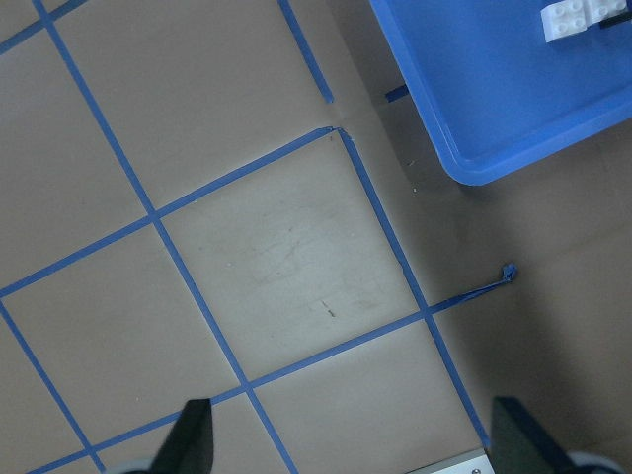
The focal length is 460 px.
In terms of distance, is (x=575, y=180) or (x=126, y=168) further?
(x=126, y=168)

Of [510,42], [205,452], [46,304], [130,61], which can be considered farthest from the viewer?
[46,304]

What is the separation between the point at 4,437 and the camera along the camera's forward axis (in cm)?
62.6

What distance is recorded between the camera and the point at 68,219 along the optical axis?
0.552m

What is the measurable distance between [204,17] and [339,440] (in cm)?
52.8

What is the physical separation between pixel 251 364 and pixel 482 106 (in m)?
0.405

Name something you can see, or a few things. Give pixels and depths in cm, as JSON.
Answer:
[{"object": "block", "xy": [568, 17], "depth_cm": 44.2}]

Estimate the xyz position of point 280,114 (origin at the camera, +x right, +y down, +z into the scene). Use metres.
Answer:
(-0.043, -0.136, 0.505)

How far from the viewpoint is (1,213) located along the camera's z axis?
55.7 centimetres

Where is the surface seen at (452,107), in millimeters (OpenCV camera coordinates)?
(141, -138, 486)

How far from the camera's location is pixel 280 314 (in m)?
0.555

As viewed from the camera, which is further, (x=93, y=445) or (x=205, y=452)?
(x=93, y=445)

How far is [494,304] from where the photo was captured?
0.530 m

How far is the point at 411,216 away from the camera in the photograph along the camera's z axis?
51.7 centimetres

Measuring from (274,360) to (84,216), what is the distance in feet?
0.949

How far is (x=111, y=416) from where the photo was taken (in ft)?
1.983

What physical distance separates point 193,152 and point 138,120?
7.1cm

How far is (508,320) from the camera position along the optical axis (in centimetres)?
53.2
